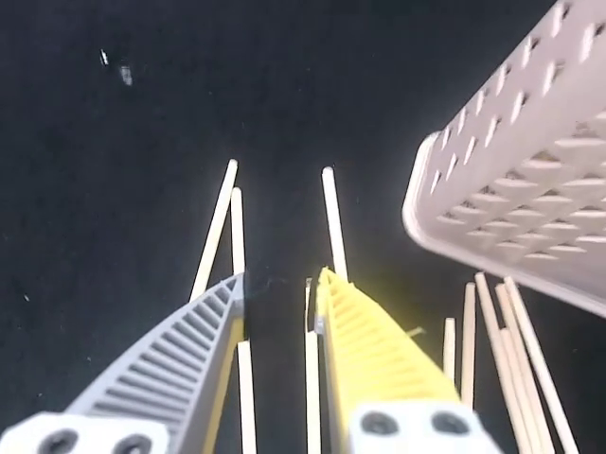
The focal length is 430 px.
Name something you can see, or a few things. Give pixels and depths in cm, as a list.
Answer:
- basket [511,188]: 16.1 cm

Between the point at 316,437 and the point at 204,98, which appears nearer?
the point at 316,437

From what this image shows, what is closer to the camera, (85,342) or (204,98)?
(85,342)

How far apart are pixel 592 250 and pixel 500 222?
0.039 meters

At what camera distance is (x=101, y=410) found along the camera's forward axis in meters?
0.078

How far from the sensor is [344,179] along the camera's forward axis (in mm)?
235

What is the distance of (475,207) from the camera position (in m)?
0.183

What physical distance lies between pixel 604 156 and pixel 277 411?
0.158m

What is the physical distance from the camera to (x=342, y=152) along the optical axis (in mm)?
240

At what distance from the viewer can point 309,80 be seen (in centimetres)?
25.2

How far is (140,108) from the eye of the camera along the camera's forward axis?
23.2cm

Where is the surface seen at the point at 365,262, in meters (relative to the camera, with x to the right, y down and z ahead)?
(0.038, 0.021, 0.220)

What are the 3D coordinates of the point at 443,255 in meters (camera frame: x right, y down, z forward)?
(0.079, 0.018, 0.226)

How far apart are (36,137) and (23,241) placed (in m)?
0.055

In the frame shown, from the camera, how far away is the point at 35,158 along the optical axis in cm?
21.5

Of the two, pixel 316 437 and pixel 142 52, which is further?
pixel 142 52

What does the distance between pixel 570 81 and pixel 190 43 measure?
7.72 inches

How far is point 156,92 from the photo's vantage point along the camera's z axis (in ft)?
0.775
